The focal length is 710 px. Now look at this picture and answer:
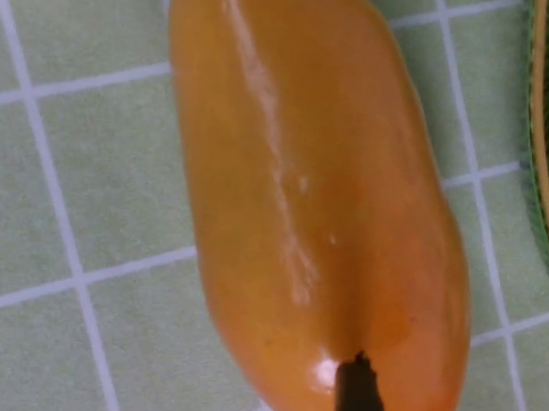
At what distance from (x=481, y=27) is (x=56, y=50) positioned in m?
0.12

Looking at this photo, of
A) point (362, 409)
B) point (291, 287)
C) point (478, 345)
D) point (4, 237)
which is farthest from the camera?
point (478, 345)

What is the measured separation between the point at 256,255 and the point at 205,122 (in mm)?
30

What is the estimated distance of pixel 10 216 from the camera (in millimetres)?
171

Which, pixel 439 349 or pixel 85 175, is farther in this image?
pixel 85 175

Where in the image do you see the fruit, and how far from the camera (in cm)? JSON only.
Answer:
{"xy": [317, 208], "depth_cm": 13.7}

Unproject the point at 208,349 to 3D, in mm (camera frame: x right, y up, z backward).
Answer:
(-18, -39, -188)

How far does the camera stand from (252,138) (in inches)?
5.50

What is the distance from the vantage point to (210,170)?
0.481 feet

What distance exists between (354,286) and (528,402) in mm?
116

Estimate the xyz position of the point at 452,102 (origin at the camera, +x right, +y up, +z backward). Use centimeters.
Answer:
(5.3, 3.1, -21.7)

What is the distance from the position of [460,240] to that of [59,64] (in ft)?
0.34

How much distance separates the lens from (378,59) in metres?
0.15

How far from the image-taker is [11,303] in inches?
6.70

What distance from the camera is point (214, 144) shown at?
145mm

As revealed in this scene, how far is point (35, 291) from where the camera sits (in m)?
0.17

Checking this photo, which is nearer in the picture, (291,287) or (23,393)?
(291,287)

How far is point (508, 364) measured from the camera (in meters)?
0.22
